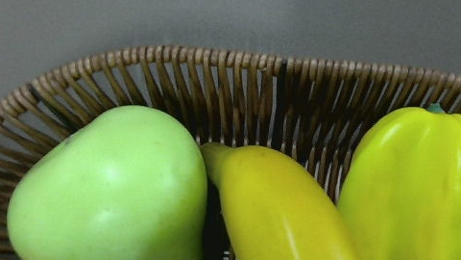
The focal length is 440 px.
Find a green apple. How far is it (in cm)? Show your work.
Location: (106, 214)
Endpoints: (33, 166), (201, 233)
Size in pixels = sqrt((201 - 33)**2 + (233 - 166)**2) = 181 px
Physical size ~ 6.3 cm
Distance = focal length * physical size / size in pixels = 440 * 6.3 / 181 = 15.3 cm
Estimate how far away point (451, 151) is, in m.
0.152
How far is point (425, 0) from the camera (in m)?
0.224
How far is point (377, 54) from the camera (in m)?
0.223
